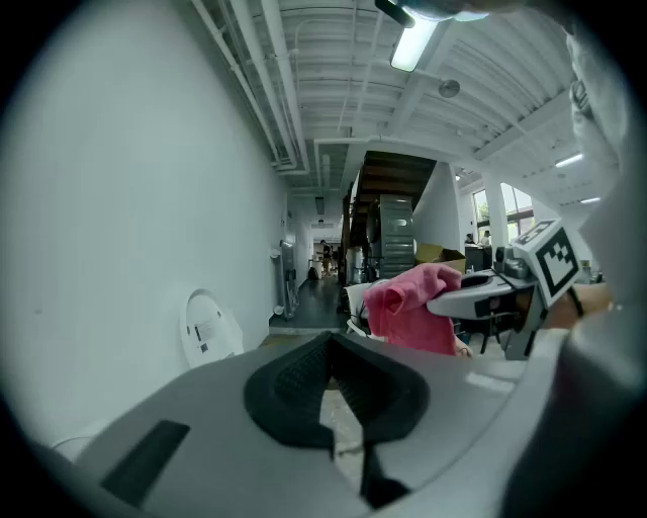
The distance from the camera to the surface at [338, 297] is three hundred seventeen centimetres.
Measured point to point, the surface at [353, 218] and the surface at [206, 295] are two hundred ninety-six centimetres apart.
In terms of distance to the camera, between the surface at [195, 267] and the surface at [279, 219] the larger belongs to the surface at [279, 219].
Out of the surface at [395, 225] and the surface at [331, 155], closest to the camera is the surface at [395, 225].
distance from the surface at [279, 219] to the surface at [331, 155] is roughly one hundred thirty-six centimetres
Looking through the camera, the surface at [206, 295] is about seventy-six centimetres away.
